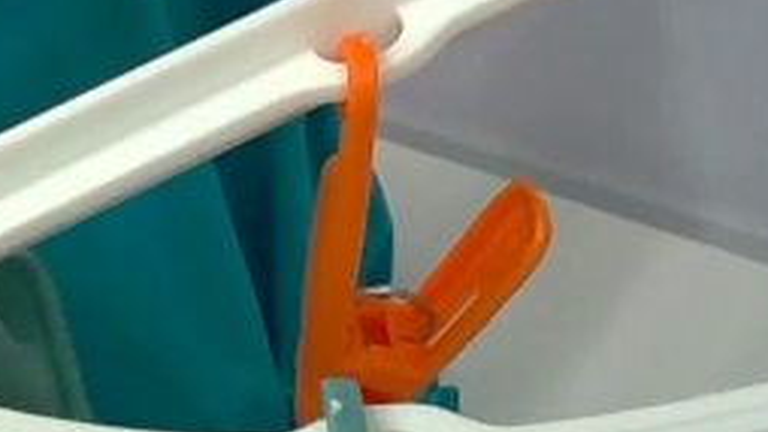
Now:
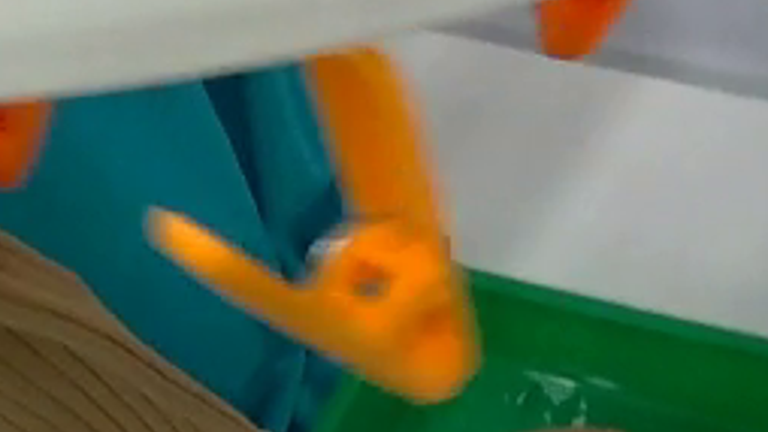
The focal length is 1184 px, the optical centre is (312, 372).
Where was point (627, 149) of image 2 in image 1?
[648, 310]
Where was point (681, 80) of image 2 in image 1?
[706, 241]
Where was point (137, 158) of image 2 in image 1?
[153, 307]
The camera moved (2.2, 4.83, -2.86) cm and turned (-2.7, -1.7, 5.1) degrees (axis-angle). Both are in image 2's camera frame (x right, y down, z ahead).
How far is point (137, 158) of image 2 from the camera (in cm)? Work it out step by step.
Match in image 1: (153, 307)
Lens distortion: small
Without the rotation = (153, 307) rotated by (2.7, 1.7, -5.1) degrees = (180, 264)
Disparity in y = 264 - 158 = 106 px
Pixels from centre = 264 - 372 = -108 px
Depth = (focal length * move down - pixels from centre * move ahead) / disparity = (1184 * 4.83 - (-108) * (-2.86)) / 106 = (5718.72 - 308.88) / 106 = 5409.84 / 106 = 51.0 cm
